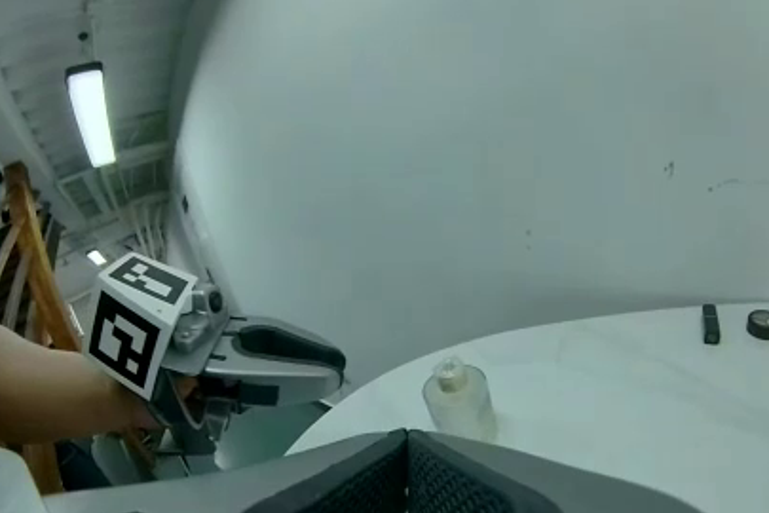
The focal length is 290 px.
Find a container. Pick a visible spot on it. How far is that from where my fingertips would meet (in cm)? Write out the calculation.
Where the fingertips would meet: at (395, 432), depth ~ 10.7 cm
Container: at (458, 399), depth ~ 27.1 cm
Ahead = object depth - fingertip depth = 27.1 - 10.7 = 16.4 cm
Right of the fingertips ~ 5.2 cm
Down from the fingertips ~ 4.7 cm
Total distance = sqrt(ahead**2 + right**2 + down**2) = sqrt(16.4**2 + 5.2**2 + 4.7**2) = 17.8 cm
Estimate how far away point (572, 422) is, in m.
0.27
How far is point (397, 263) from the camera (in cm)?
74.6
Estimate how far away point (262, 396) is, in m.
0.19
